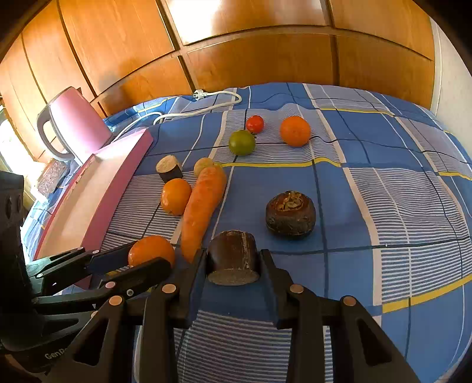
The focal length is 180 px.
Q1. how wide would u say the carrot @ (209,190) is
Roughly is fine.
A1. 24 mm

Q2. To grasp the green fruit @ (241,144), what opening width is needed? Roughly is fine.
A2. 33 mm

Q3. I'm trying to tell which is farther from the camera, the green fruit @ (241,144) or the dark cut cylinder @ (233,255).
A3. the green fruit

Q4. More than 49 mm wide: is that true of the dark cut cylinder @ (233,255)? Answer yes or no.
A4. no

